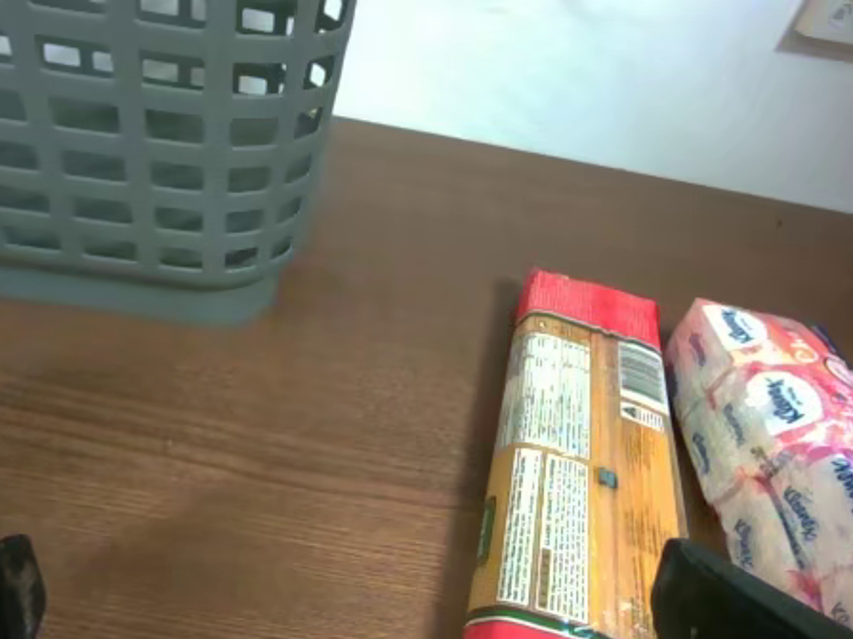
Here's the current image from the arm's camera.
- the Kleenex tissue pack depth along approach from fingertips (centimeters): 13
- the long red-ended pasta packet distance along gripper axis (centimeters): 13
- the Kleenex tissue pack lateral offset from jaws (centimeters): right: 19
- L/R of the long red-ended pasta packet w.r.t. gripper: right
